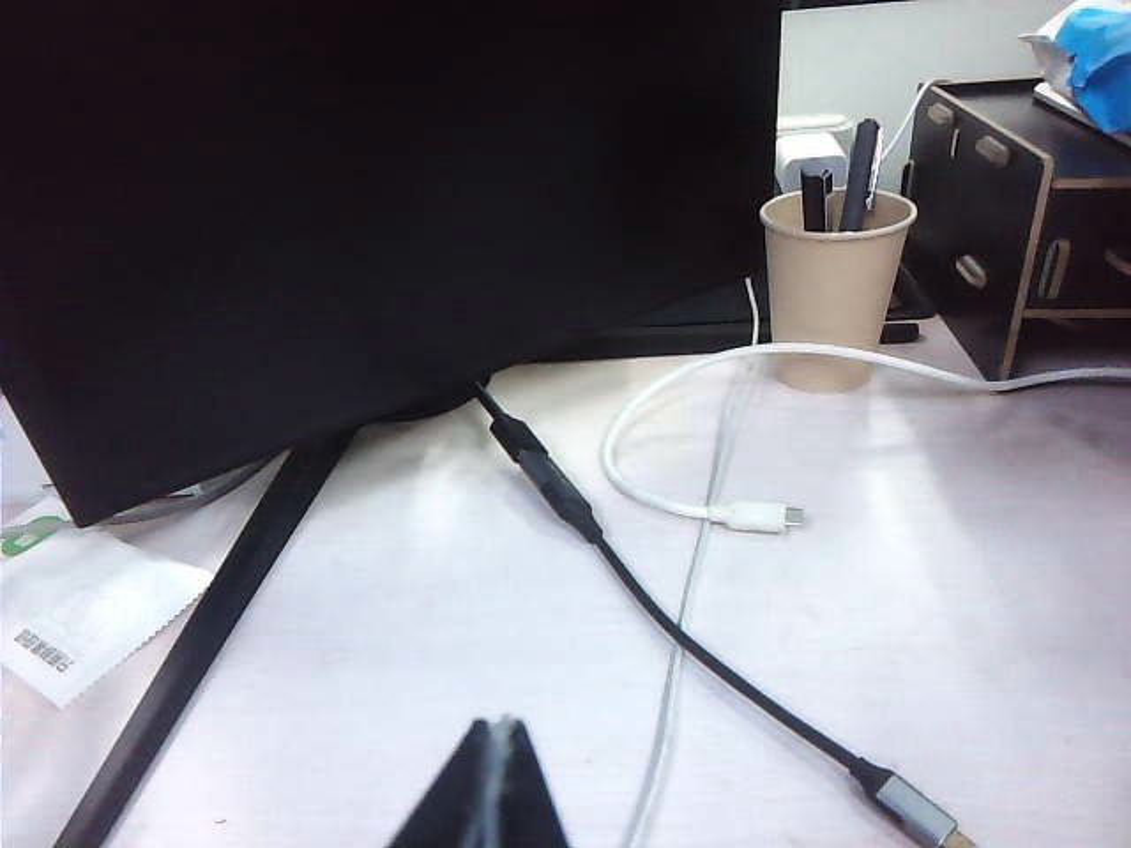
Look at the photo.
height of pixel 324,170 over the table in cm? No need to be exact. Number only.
16

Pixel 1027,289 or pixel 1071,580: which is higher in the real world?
pixel 1027,289

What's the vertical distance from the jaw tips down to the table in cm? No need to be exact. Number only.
15

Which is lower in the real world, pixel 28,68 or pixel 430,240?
pixel 430,240

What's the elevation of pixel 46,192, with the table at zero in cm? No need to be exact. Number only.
17

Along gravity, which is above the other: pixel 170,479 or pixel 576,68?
pixel 576,68

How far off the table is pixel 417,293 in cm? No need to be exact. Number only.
10

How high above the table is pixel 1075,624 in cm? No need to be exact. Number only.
0

